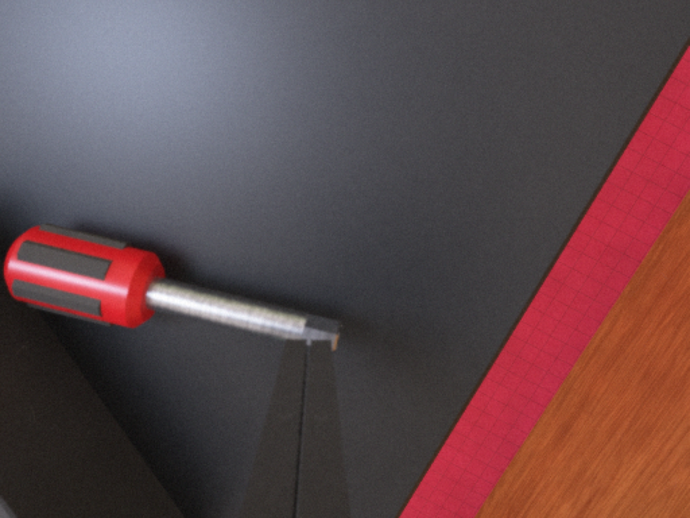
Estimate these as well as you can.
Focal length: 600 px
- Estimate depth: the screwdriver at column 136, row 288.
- 6.5 inches.
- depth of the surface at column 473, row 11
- 6.3 inches.
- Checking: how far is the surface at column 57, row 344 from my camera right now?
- 7.6 inches.
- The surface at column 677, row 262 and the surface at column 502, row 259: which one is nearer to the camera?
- The surface at column 502, row 259.
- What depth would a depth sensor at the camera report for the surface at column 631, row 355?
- 28.2 inches.
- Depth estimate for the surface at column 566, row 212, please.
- 6.7 inches.
